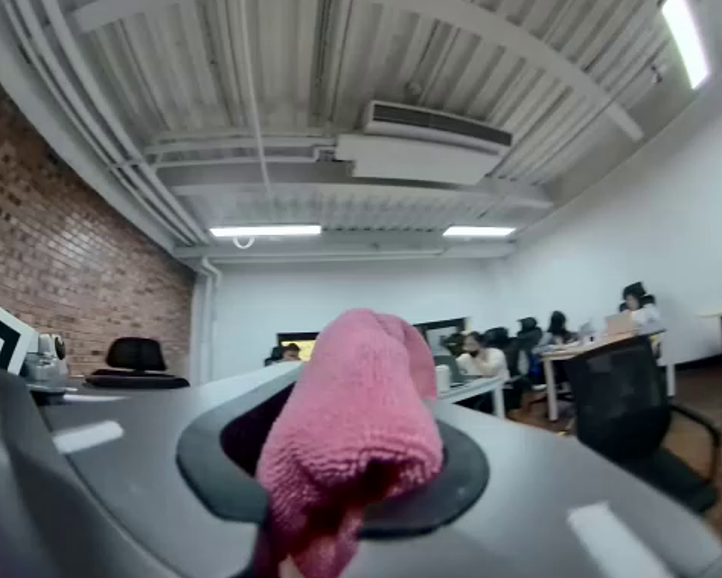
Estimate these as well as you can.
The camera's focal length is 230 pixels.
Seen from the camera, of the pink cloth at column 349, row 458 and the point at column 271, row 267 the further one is the point at column 271, row 267.
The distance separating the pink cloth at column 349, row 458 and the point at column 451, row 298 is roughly 419cm.
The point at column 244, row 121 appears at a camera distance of 144cm.
